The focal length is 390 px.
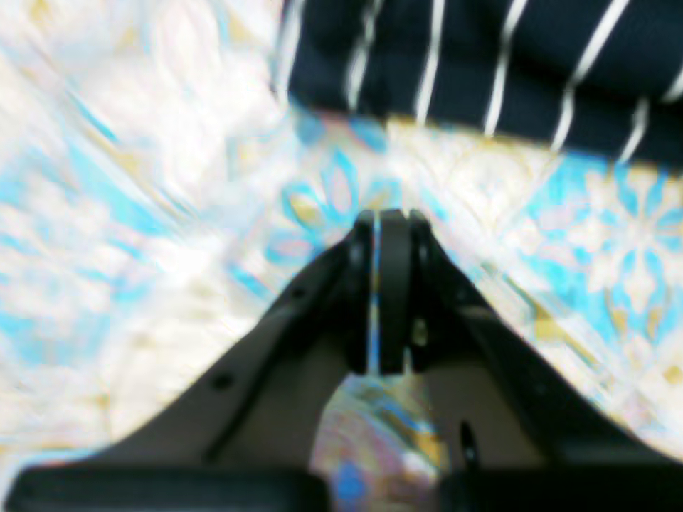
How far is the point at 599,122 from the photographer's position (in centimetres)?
14.1

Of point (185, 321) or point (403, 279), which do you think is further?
point (185, 321)

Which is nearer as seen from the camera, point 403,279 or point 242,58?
point 403,279

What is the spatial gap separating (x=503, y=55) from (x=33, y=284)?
8.55 inches

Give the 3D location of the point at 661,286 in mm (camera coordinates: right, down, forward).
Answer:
(134, 13, 146)

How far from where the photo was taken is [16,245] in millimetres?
183

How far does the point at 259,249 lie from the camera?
0.168m

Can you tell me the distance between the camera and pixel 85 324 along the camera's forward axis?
0.594ft

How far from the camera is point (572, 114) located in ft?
0.466

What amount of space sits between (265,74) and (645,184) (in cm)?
16.2

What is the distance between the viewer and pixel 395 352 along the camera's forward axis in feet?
0.328

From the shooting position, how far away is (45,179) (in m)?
0.179

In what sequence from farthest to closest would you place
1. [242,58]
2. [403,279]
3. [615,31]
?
[242,58] → [615,31] → [403,279]

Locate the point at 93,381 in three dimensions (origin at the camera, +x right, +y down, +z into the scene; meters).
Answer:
(-0.107, 0.055, 0.183)

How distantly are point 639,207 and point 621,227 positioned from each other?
1.1 centimetres

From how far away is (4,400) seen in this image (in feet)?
0.625

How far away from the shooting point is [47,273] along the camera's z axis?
182mm

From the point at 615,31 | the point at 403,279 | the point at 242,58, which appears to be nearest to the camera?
the point at 403,279

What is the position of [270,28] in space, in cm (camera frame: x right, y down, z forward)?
(-2.8, -9.2, 16.1)

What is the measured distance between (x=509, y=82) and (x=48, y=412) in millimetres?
243

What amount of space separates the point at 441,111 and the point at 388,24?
0.039m

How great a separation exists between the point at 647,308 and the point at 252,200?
0.566 ft
